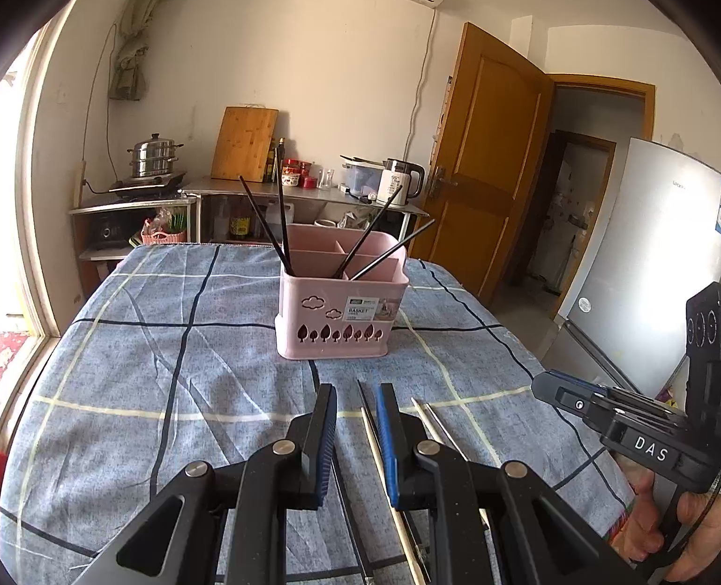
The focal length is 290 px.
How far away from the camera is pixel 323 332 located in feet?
1.120

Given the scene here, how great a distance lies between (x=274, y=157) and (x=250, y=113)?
0.315m

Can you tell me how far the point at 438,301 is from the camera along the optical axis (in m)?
0.559

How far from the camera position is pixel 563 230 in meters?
3.038

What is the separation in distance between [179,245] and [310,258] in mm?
421

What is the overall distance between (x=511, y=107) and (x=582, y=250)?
5.593 feet

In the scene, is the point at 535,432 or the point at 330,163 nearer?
the point at 535,432

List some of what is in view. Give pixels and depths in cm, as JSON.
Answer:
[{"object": "blue checked tablecloth", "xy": [175, 365], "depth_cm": 27.6}]

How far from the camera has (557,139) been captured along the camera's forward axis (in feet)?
7.667

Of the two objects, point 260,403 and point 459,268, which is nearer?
point 260,403

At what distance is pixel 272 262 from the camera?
1.831 feet

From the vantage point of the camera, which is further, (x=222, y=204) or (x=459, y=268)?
(x=459, y=268)

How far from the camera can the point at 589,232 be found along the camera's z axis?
212.9 centimetres

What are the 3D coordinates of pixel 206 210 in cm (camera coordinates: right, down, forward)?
(-75.2, -41.8, 123.6)

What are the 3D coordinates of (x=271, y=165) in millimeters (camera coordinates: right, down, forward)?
(-495, -725, 1464)

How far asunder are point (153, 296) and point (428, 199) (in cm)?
141.7

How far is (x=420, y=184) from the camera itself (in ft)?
4.367

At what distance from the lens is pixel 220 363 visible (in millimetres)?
296
